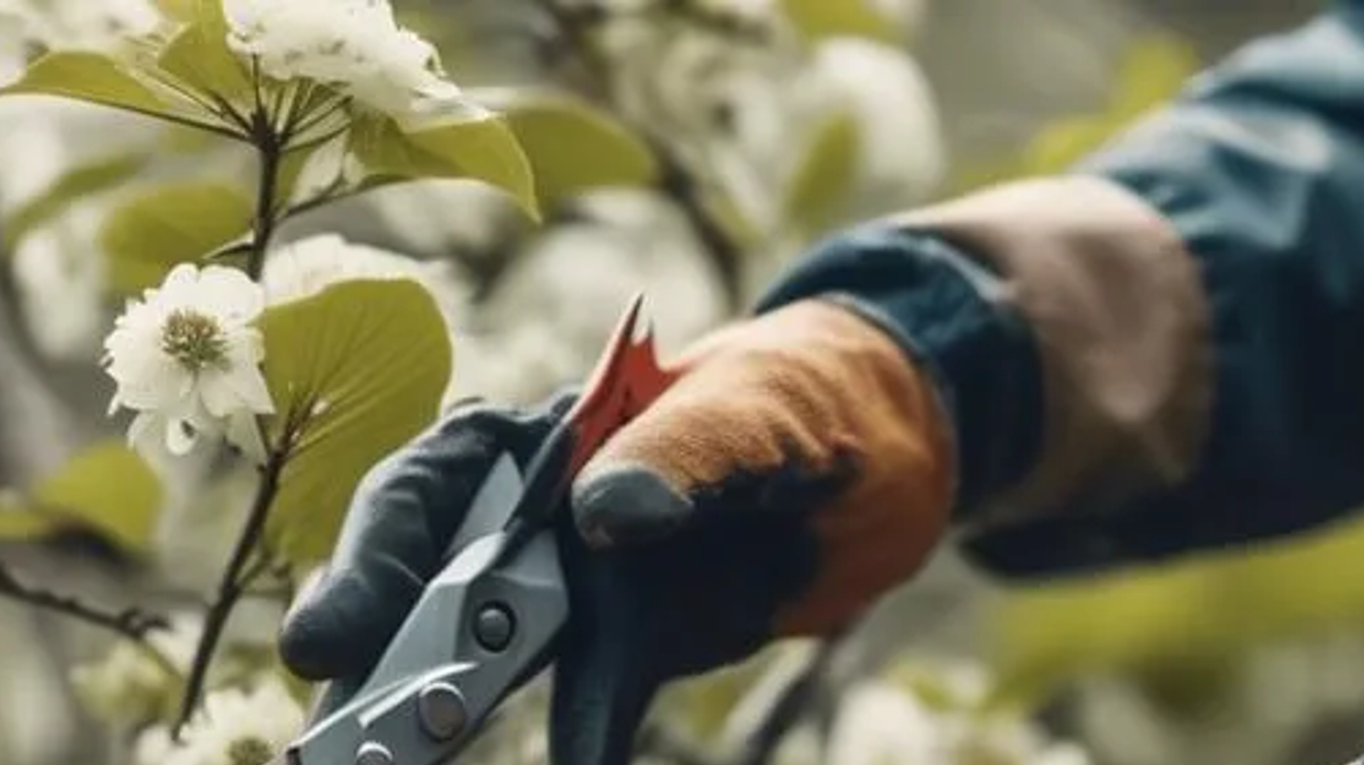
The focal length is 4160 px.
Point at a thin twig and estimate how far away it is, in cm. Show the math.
Pixel: (230, 586)
Opposite edges: (178, 725), (281, 447)
Apparent size = sqrt((281 - 178)^2 + (725 - 447)^2) = 296 px
Actual size ≈ 6.5 cm
Depth = focal length * actual size / apparent size = 4160 * 6.5 / 296 = 91.4 cm
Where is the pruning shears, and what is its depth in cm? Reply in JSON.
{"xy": [404, 690], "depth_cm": 85.5}
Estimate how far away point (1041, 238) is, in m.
1.080
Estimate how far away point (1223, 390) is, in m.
1.118
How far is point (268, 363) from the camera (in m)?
0.876
